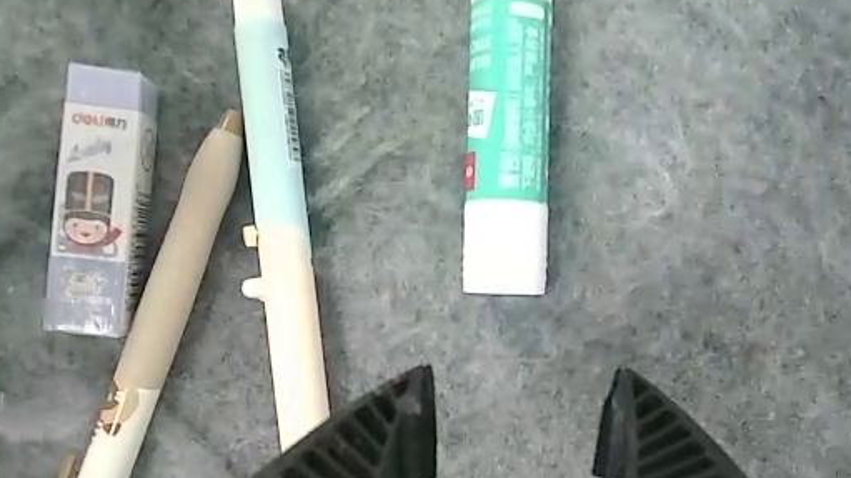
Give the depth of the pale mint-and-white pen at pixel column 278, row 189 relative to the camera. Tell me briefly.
That's 179 millimeters.
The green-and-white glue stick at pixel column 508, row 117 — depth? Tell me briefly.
It's roughly 177 millimeters from the lens.
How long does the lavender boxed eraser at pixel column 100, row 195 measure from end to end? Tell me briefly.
Somewhere around 61 millimeters.
